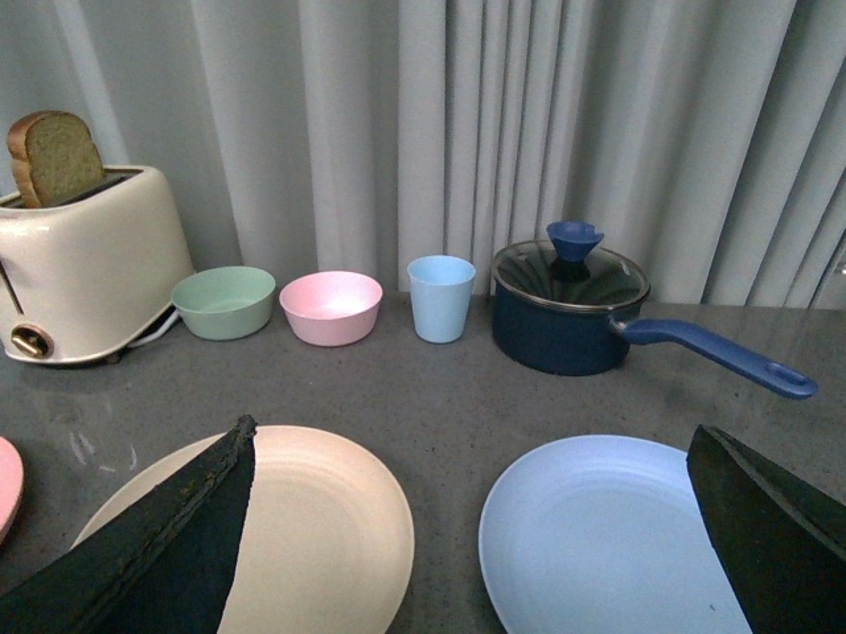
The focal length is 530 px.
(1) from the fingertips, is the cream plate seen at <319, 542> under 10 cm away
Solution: No.
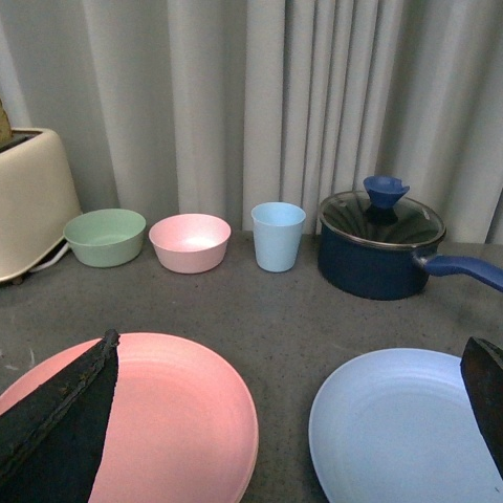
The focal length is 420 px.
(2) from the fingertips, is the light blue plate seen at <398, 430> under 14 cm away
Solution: No.
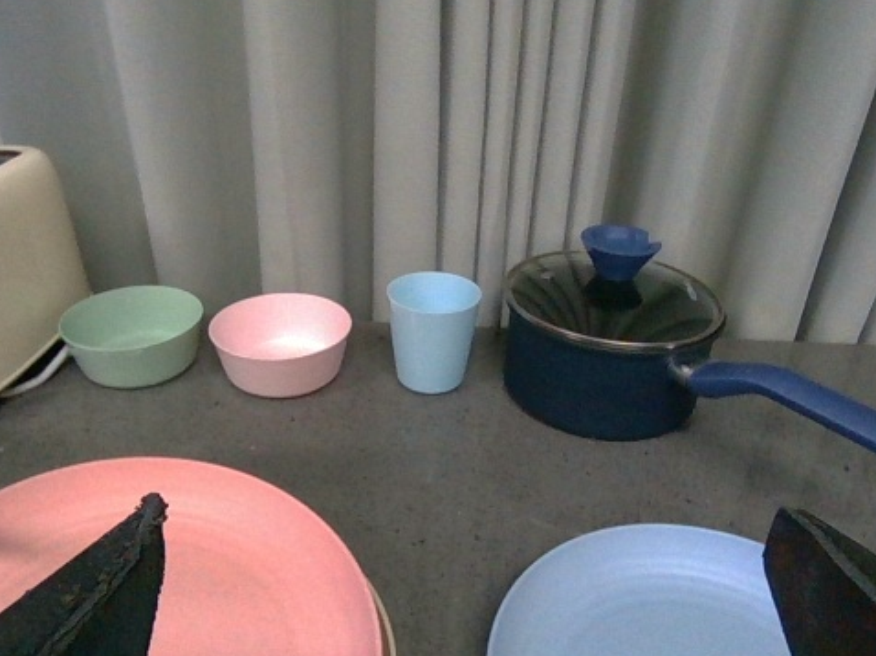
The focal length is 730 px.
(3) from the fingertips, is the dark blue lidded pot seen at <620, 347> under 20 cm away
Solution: No.
